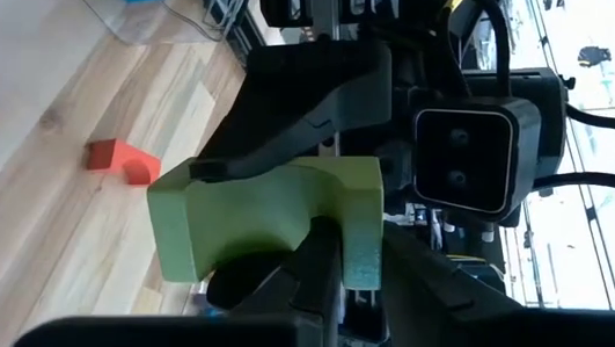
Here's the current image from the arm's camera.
the spot at <264, 82> range from camera ... 15.0 centimeters
shallower of the spot at <436, 113> and the spot at <383, 225> ... the spot at <383, 225>
distance the spot at <436, 113> to the spot at <341, 16> ... 6.0 centimeters
